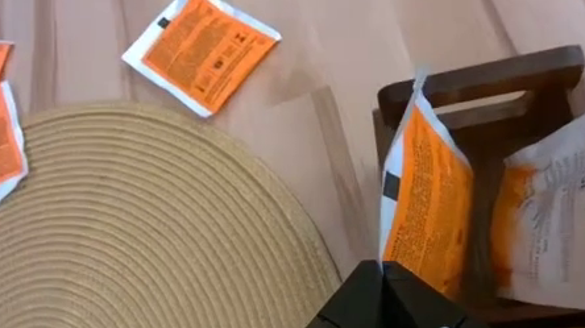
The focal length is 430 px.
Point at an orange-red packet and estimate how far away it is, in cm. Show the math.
Location: (204, 44)
Edge pixels: (165, 89), (234, 8)
Size in the image = sqrt((234 - 165)**2 + (89 - 8)**2) = 106 px
Actual size ~ 6.5 cm
Depth = focal length * actual size / size in the image = 430 * 6.5 / 106 = 26.4 cm
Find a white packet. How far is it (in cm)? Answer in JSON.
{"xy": [569, 202], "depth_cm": 13.6}
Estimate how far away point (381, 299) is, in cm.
8.4
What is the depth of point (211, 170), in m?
0.237
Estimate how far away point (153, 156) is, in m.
0.248
